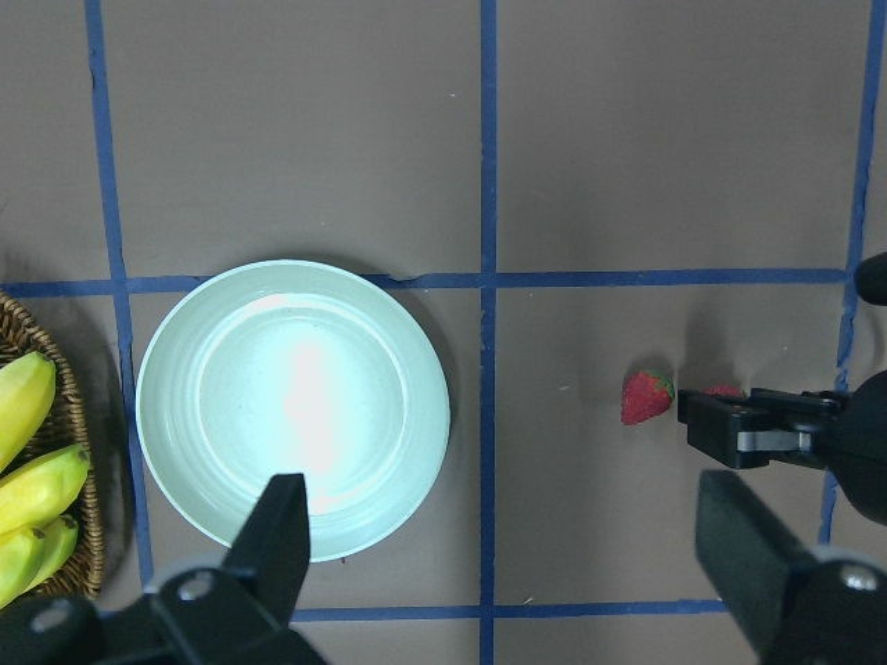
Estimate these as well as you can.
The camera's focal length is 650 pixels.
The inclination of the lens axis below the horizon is 79°.
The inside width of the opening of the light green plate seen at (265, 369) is 0.183 m.
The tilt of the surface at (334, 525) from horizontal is 29°.
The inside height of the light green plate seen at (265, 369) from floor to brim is 0.019 m.
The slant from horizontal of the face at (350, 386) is 1°.
